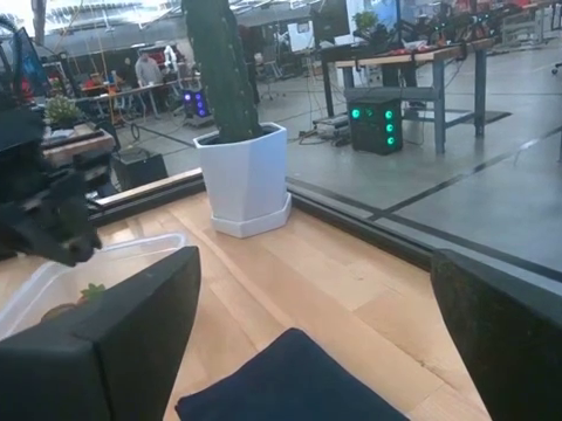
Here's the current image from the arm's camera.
1. How far is the point at (x=129, y=124) from the point at (x=282, y=342)?
A. 3.64 m
B. 1.54 m
C. 2.37 m
D. 1.00 m
A. 3.64 m
2. how about the point at (x=480, y=63), is it farther than 1 m from the camera
A. Yes
B. No
A. Yes
3. distance camera the point at (x=393, y=78)
A. 2.83 m
B. 4.97 m
C. 1.61 m
A. 2.83 m
4. Report the depth value at the point at (x=183, y=270).
A. 0.09 m
B. 0.13 m
A. 0.09 m
5. In terms of distance from the camera, by what margin does the point at (x=129, y=124) exceed the point at (x=282, y=342)?
A. 1.79 m
B. 3.22 m
B. 3.22 m
